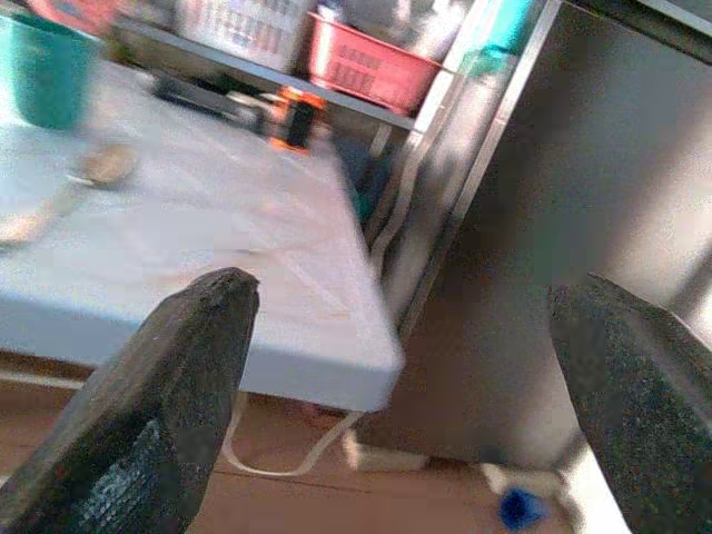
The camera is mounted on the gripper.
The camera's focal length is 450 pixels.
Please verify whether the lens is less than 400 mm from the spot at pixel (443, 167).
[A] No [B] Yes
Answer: [A]
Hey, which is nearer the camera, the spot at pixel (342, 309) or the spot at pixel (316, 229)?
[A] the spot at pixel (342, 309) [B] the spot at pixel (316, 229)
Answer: [A]
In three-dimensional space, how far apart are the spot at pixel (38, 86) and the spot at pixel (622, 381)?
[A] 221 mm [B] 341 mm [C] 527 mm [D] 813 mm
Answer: [C]
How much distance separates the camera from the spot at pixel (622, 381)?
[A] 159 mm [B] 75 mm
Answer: [B]
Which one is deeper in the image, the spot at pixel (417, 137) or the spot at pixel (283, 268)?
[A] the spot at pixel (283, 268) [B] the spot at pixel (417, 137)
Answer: [B]
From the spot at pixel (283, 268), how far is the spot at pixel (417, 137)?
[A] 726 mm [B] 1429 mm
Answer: [A]
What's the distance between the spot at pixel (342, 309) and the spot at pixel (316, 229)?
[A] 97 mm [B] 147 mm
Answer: [B]
